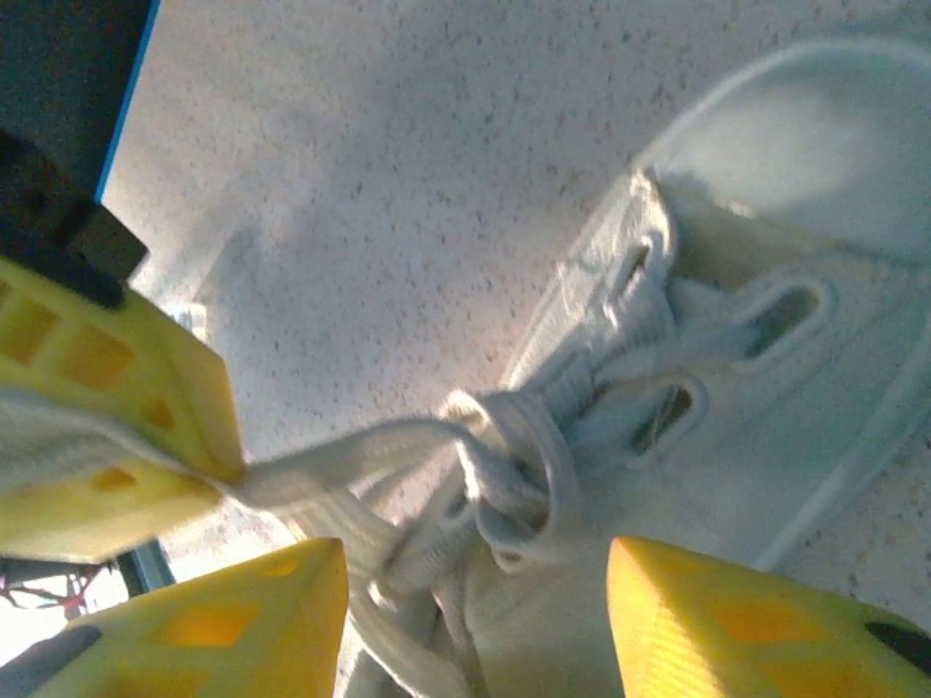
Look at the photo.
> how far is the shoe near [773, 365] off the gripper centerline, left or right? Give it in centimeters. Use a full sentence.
With respect to the gripper tips, the lateral displacement of the shoe near [773, 365] is 6.0 centimeters to the right.
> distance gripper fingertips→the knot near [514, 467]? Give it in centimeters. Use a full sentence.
From the fingertips, the distance to the knot near [514, 467] comes to 2.9 centimeters.
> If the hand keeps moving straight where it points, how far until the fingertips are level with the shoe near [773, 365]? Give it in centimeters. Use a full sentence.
Along the tool axis, the shoe near [773, 365] sits beyond the tool tip by 3.3 centimeters.
